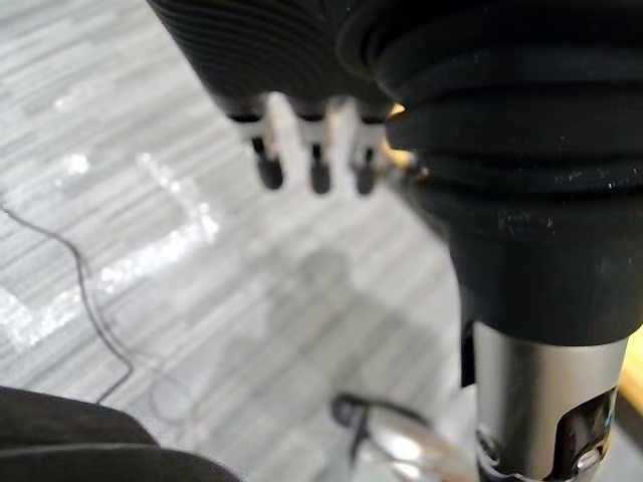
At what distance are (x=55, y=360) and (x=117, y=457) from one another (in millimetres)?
574

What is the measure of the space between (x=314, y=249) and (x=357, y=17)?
58.3 centimetres

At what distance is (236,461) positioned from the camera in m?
0.499

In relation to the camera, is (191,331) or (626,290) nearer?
(626,290)

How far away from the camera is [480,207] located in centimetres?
6.7

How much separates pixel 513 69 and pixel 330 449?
60.0 centimetres

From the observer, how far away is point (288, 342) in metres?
0.572

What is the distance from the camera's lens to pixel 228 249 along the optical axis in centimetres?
62.0

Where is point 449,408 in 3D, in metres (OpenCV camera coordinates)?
(0.219, 0.293, 0.562)

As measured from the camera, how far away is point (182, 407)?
516 mm

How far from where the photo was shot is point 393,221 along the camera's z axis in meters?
0.687

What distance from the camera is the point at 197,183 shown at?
2.173ft

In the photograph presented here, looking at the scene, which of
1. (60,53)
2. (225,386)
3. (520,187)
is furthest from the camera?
(60,53)

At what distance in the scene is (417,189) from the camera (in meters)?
0.087

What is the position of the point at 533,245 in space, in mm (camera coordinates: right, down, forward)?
(42, -1, 64)

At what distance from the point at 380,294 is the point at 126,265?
0.504m

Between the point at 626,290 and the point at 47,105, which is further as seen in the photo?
the point at 47,105

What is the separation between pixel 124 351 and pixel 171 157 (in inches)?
16.23

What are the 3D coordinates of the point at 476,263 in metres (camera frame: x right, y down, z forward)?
(0.036, 0.003, 0.075)

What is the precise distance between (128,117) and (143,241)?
1.047ft

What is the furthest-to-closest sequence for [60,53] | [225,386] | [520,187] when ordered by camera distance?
[60,53] → [225,386] → [520,187]

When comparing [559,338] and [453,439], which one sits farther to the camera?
[453,439]

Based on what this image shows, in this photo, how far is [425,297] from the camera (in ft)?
2.082
